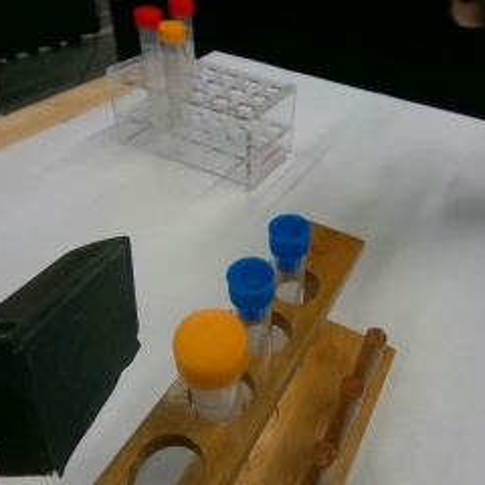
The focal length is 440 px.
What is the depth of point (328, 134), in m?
0.484
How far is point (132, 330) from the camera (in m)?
0.094
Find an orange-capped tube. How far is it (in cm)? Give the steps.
Position in the image: (209, 338)
Opposite edges: (176, 365), (247, 365)
Apparent span = 247 - 176 = 71 px
Real span ≈ 1.9 cm
Distance = focal length · real span / apparent span = 440 · 1.9 / 71 = 11.8 cm
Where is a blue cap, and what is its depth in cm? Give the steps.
Position in the image: (251, 275)
Opposite edges: (250, 257), (250, 314)
Apparent span = 314 - 257 = 57 px
Real span ≈ 1.9 cm
Distance = focal length · real span / apparent span = 440 · 1.9 / 57 = 14.7 cm
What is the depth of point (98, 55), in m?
2.272
